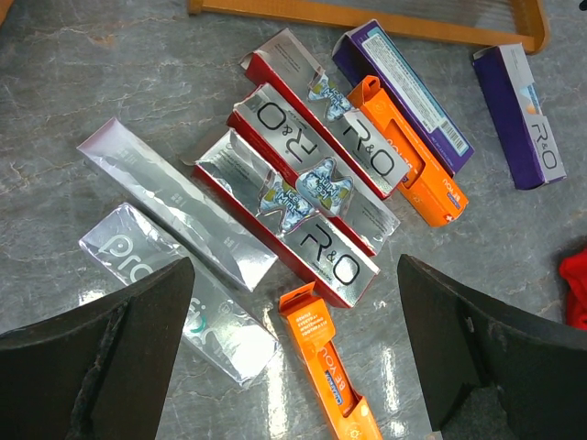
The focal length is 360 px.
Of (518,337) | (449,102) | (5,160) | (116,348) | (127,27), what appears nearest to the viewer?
(518,337)

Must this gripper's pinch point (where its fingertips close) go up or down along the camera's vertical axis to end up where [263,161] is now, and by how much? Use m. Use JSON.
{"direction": "up", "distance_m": 0.071}

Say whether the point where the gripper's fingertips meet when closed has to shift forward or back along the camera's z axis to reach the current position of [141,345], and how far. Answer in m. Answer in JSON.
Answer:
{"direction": "back", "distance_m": 0.047}

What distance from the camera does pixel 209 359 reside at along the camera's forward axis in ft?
0.90

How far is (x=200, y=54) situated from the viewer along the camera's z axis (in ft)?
1.15

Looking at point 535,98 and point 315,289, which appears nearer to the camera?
point 315,289

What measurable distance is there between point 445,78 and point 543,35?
17.2 centimetres

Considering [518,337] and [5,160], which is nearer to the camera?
[518,337]

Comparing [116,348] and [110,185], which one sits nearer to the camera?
[116,348]

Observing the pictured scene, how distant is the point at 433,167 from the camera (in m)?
0.38

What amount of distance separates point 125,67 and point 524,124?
46.1 cm

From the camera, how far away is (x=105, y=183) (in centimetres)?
30.0

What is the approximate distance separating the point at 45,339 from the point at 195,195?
8.58 inches

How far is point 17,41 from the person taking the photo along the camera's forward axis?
11.62 inches

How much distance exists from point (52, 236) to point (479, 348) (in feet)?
1.01

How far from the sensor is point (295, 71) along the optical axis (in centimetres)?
34.0

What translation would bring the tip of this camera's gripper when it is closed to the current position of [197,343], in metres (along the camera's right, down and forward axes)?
(-0.075, 0.074, 0.122)

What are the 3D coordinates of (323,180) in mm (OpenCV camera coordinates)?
(23, -38, 331)

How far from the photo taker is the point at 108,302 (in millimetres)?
96

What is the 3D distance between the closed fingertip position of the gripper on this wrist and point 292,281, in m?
0.20

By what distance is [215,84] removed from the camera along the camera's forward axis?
0.35 meters

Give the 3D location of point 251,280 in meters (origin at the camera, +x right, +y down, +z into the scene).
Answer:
(-0.037, 0.047, 0.286)

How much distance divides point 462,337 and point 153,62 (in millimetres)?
349

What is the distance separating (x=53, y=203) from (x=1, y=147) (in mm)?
57

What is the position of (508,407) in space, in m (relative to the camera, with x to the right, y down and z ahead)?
(0.042, 0.037, 0.072)

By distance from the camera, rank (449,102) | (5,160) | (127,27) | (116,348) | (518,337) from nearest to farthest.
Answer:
(518,337), (116,348), (5,160), (127,27), (449,102)

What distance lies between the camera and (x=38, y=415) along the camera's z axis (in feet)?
0.21
